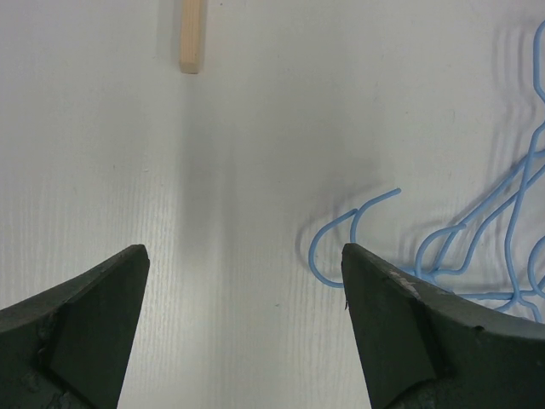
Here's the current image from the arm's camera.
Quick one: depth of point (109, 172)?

10.0 inches.

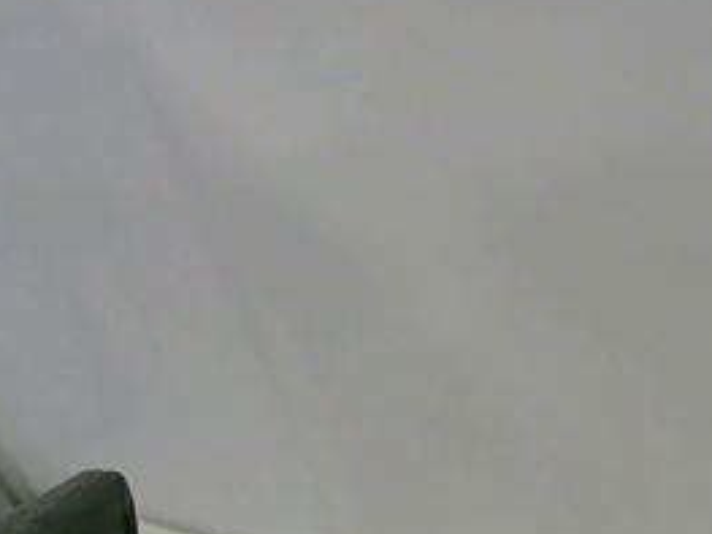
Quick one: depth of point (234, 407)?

30.7 inches.

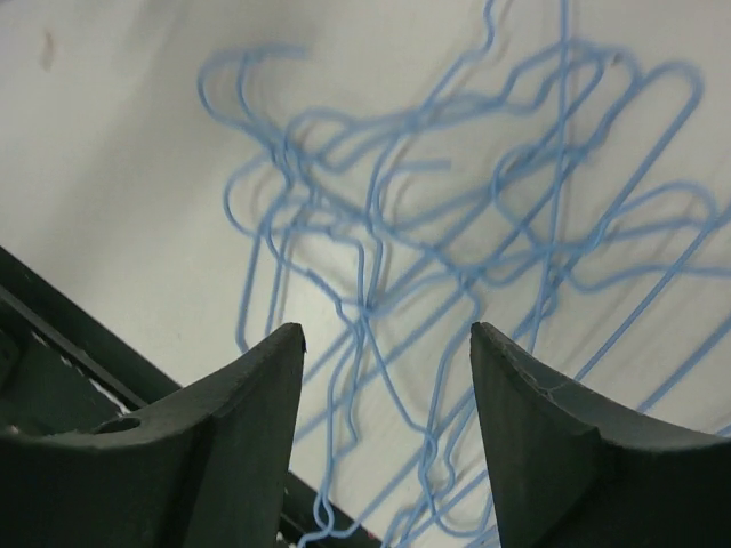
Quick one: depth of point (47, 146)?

17.0 inches.

